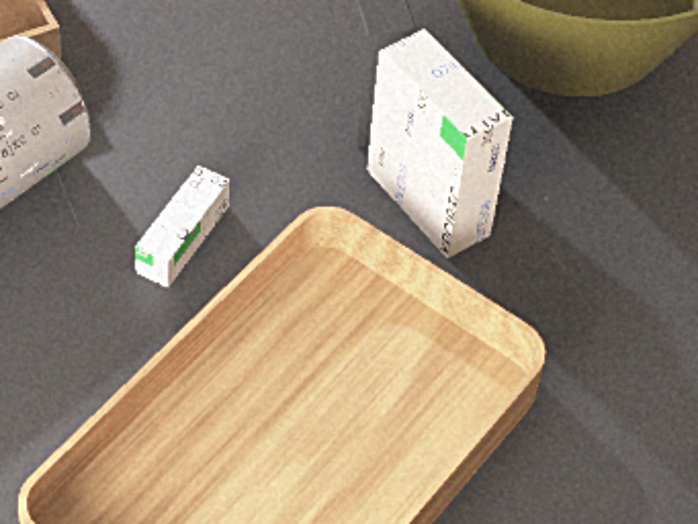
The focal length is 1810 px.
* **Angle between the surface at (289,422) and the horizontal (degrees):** 0
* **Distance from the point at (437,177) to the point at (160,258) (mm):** 134
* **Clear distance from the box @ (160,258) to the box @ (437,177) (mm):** 73
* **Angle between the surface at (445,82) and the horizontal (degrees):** 0
